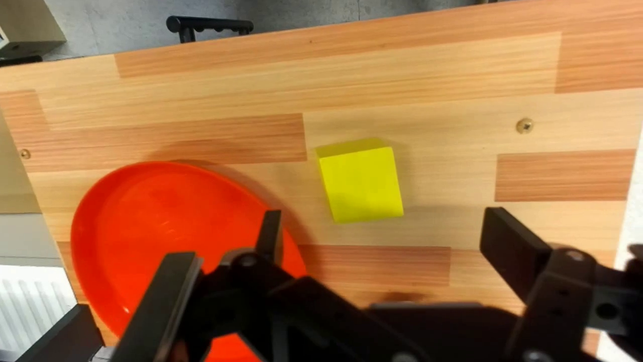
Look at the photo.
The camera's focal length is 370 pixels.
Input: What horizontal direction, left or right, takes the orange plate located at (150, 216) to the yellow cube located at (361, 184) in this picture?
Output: Right.
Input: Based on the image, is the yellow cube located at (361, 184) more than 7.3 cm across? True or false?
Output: False.
